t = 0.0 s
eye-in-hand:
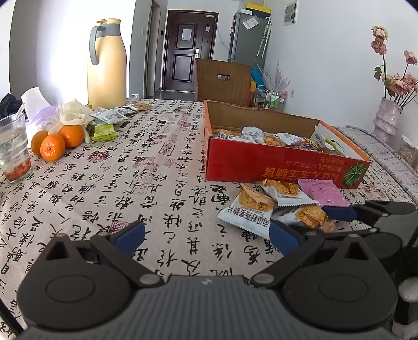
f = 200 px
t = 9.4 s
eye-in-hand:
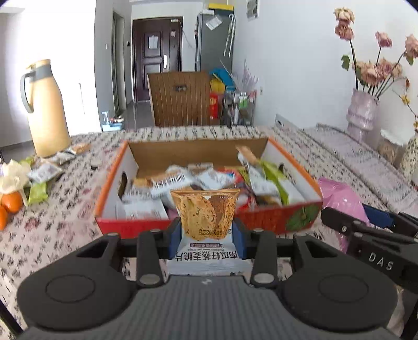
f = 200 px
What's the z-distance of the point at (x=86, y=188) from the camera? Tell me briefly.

Maybe 361 mm.

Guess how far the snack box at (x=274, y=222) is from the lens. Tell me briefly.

259 mm.

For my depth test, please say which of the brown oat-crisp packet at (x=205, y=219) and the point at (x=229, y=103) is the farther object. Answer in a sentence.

The point at (x=229, y=103) is the farther one.

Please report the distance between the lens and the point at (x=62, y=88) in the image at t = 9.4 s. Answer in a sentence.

The point at (x=62, y=88) in the image at t = 9.4 s sits about 2010 mm away.

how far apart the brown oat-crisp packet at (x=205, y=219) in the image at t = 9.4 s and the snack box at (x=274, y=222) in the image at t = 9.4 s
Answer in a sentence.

I get 150 mm.

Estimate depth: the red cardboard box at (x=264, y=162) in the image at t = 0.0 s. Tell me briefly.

Roughly 278 mm from the viewpoint.

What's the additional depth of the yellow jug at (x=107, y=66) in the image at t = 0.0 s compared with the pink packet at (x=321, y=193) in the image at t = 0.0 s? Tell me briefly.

Around 211 mm deeper.

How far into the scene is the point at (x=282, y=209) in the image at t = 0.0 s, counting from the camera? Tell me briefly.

Looks like 227 mm.

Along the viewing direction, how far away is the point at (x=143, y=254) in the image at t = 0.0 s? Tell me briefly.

About 178 mm.

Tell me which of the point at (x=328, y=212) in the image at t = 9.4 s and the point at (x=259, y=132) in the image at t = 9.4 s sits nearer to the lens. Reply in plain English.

Closer: the point at (x=328, y=212) in the image at t = 9.4 s

